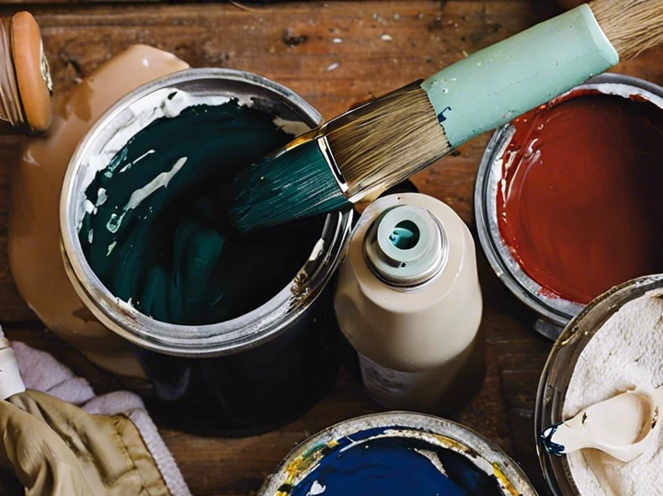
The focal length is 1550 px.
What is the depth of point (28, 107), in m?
0.571
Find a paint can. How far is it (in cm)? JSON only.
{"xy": [247, 343], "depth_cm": 53.6}
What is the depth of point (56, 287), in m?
0.592
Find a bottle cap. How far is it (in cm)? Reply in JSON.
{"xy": [406, 246], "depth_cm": 51.4}
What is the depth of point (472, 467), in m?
0.561
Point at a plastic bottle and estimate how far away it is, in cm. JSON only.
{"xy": [413, 305], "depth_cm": 51.7}
